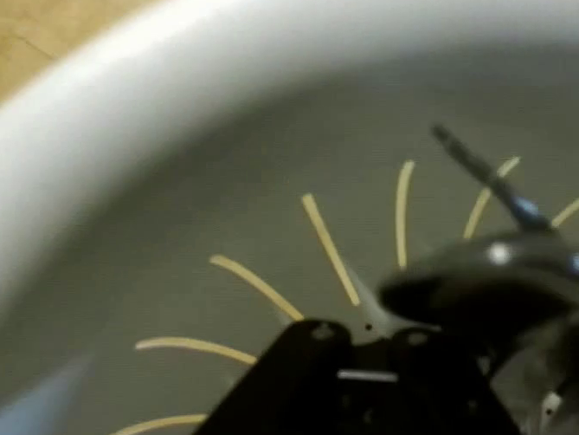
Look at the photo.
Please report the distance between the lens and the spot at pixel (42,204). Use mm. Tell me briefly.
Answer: The camera is separated from the spot at pixel (42,204) by 110 millimetres.
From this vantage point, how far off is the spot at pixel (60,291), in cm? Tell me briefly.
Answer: Seen from the camera, the spot at pixel (60,291) lies at a depth of 12.1 centimetres.
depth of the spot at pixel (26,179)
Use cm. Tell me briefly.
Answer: The spot at pixel (26,179) lies at roughly 10.8 centimetres from the camera.
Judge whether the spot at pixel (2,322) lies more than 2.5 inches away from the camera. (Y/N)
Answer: Y
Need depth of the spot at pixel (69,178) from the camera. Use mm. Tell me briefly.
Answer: In camera coordinates, the spot at pixel (69,178) has a depth of 110 millimetres.
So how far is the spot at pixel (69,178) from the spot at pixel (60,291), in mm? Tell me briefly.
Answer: The spot at pixel (69,178) and the spot at pixel (60,291) are 23 millimetres apart.
